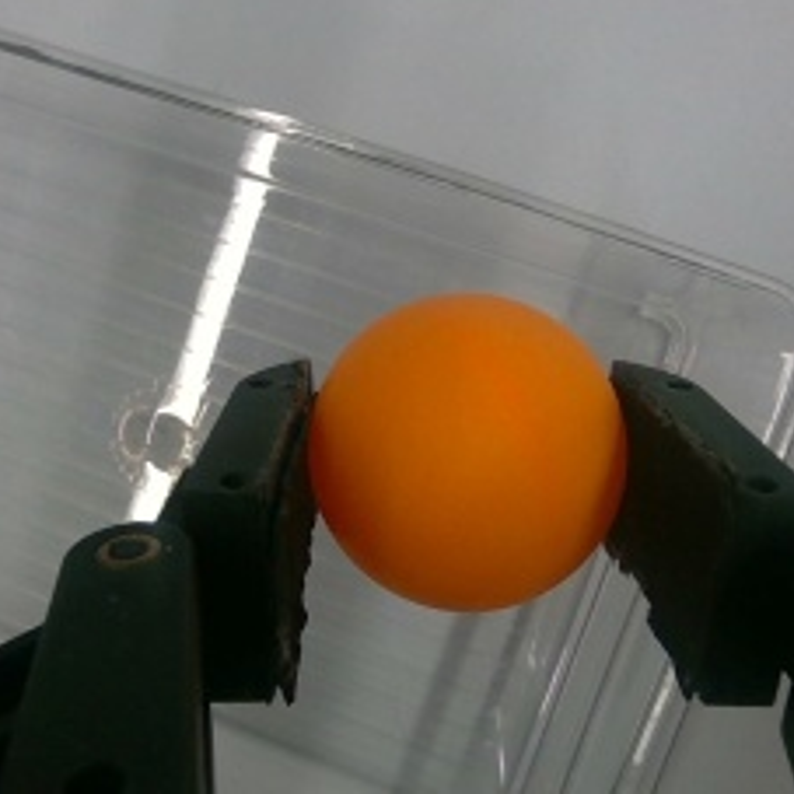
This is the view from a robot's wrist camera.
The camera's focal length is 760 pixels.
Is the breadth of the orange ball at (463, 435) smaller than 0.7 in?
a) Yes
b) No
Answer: b)
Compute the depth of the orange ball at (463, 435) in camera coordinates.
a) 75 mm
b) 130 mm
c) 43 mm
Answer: a)
